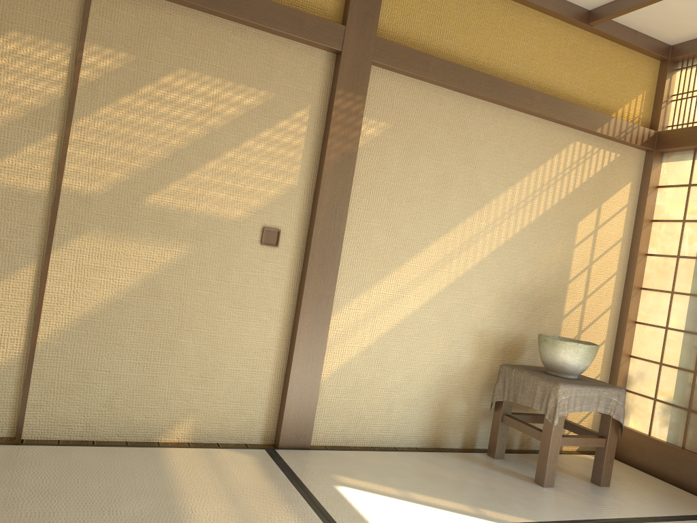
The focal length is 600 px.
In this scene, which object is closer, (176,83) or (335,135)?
(176,83)

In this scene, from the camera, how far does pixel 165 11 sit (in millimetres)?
3021

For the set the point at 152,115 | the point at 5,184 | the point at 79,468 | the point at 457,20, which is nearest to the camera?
the point at 79,468

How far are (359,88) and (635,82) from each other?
2.24 m

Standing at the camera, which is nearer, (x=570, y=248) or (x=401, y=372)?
(x=401, y=372)

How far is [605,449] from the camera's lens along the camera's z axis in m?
3.57

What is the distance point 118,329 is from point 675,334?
355 centimetres

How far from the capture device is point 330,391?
3.52 m

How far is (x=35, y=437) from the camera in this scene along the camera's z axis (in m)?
2.91

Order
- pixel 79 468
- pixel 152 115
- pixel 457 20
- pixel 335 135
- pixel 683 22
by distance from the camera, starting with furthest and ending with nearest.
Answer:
pixel 683 22 → pixel 457 20 → pixel 335 135 → pixel 152 115 → pixel 79 468

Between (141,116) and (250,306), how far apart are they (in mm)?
1128

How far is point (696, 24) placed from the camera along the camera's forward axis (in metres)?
4.00

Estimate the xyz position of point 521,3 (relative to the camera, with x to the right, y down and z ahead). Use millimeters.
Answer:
(1111, -1659, 3888)

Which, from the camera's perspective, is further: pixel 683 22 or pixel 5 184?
pixel 683 22

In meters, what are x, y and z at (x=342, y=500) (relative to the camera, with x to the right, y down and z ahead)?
(-0.03, 1.09, 2.75)

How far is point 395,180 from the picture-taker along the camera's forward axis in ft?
11.8

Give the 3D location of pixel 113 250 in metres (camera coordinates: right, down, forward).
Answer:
(-1.17, -0.05, 3.00)

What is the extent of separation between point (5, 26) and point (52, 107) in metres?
0.40

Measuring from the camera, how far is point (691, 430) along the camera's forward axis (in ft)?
12.8

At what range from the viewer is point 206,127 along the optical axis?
3141 mm

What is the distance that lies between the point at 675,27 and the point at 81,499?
446cm

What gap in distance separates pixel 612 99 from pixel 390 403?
2.64 meters

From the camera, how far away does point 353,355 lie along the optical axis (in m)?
3.57
